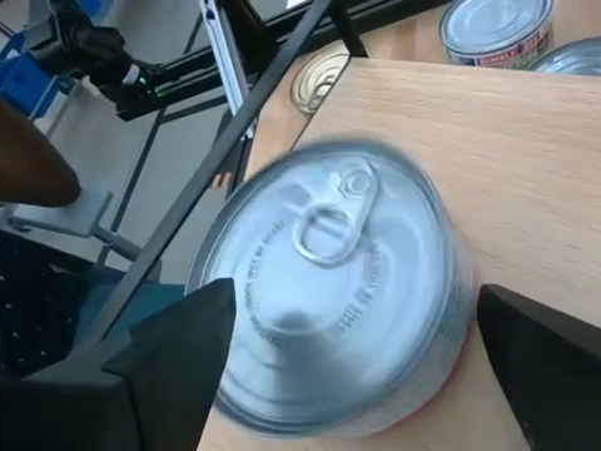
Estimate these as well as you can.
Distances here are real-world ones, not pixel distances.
distance from point column 411, row 113 to point column 362, row 278	88mm
depth of point column 585, row 392	66mm
point column 495, row 293 camera distance	96mm
point column 362, row 278 distance from viewpoint	97mm
point column 205, row 82 depth estimate	576mm
farther target (point column 411, row 113, point column 572, row 363)	point column 411, row 113
depth to point column 395, row 19	418mm
